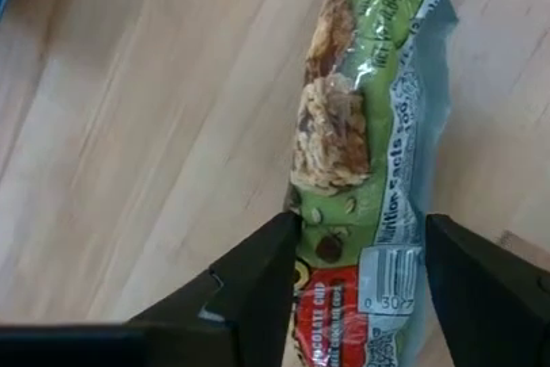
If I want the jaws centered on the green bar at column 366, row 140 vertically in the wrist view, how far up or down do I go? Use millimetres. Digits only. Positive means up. 28
